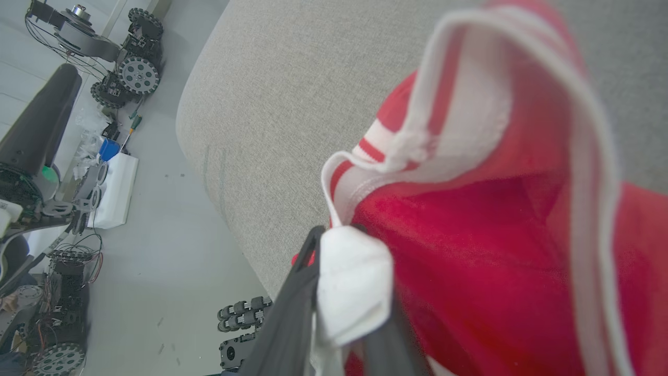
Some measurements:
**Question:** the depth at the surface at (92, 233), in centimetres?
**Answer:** 134.7 centimetres.

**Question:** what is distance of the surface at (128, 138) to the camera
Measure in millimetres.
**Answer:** 1401 millimetres.

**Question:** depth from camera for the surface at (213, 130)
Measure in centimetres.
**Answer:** 31.8 centimetres.

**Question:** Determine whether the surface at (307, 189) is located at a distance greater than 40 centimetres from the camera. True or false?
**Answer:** False.

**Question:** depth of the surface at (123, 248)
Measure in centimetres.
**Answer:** 115.3 centimetres.

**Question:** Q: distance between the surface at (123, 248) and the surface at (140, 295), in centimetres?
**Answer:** 30.4 centimetres.

